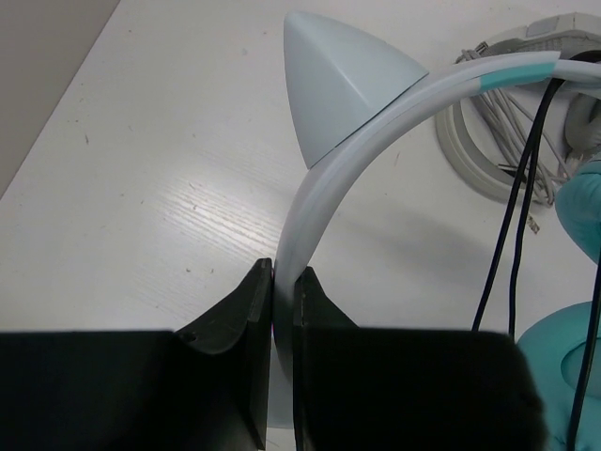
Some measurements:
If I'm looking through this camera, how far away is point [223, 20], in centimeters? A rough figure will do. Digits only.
43
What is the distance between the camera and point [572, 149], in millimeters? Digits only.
420
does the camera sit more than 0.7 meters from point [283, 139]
no
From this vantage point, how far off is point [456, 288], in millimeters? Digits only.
415
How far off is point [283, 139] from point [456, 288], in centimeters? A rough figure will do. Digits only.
26
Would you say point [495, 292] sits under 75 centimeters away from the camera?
yes
